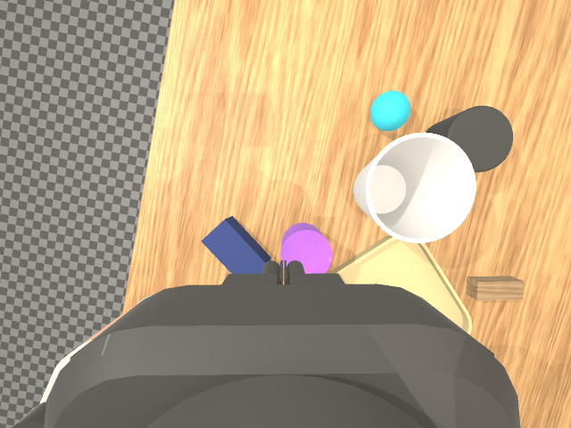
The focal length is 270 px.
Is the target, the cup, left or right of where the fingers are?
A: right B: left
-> A: right
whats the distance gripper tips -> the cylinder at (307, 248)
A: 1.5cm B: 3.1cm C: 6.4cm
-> C: 6.4cm
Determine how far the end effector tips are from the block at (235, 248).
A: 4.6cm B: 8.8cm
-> B: 8.8cm
